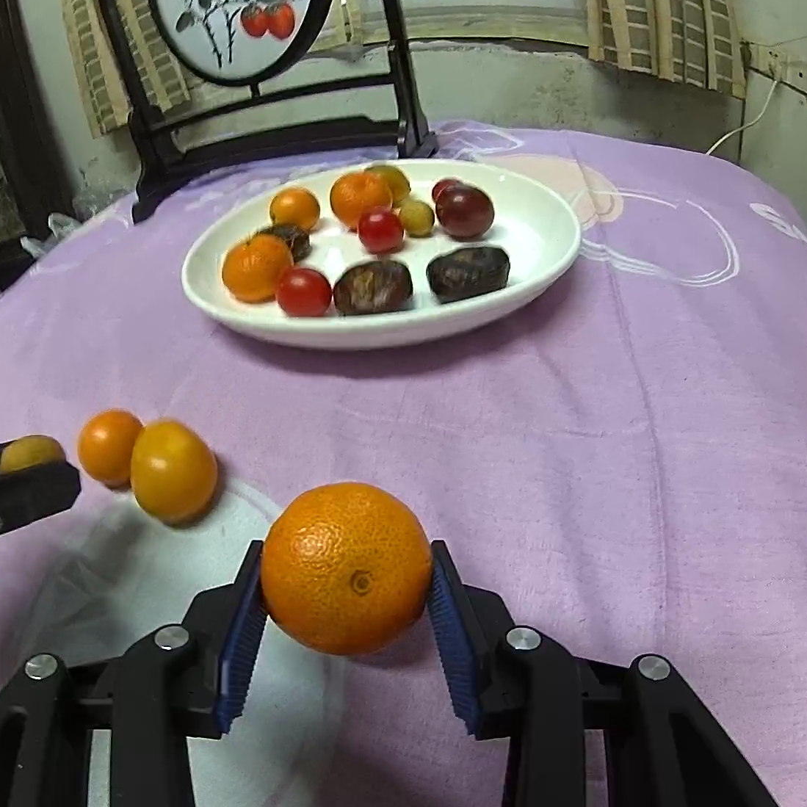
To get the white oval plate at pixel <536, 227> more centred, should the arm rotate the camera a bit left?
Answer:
no
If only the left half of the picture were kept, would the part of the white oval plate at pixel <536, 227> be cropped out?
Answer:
yes
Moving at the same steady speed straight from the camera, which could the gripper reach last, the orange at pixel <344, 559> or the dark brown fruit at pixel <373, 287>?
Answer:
the dark brown fruit
